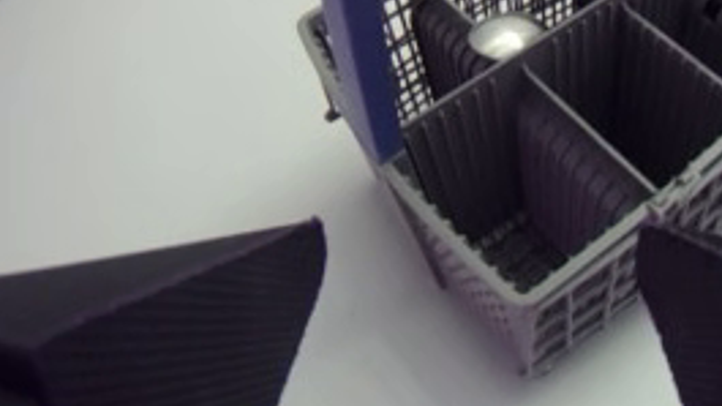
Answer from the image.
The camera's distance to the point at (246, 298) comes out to 86 millimetres.
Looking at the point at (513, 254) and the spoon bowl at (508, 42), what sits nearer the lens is the spoon bowl at (508, 42).
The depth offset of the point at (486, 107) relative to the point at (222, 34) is -221 millimetres.
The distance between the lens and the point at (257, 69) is 409 millimetres.
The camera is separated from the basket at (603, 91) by 248 millimetres.
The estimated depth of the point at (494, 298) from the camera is 181 millimetres.
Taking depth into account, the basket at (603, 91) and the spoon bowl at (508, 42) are 58 millimetres apart.
